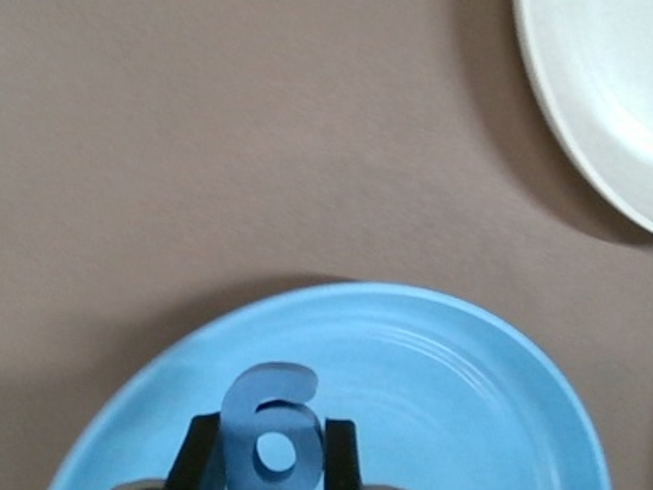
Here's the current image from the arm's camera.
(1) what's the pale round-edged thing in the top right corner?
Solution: it looks like part of a white plate.
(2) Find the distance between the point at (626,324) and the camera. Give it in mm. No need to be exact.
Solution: 267 millimeters
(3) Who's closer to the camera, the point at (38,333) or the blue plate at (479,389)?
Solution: the point at (38,333)
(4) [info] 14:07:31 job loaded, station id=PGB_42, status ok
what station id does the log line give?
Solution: the station id is PGB_42.
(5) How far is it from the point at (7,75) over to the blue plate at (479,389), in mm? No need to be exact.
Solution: 187 millimeters
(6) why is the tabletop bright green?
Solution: it's not green, it's brown
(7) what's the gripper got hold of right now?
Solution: it's holding a blue piece shaped like the number 6.
